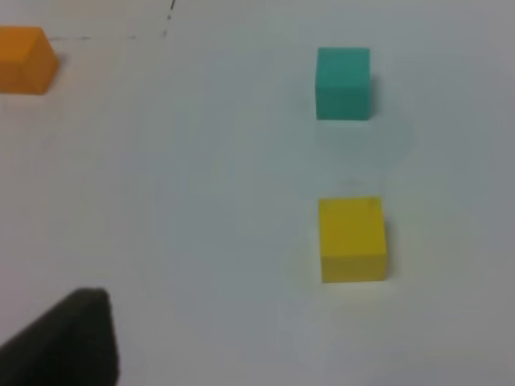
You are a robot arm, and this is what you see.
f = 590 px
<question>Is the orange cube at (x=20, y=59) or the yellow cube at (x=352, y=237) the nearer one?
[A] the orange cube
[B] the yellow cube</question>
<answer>[B]</answer>
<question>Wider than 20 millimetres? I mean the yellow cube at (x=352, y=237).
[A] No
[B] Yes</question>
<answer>[B]</answer>
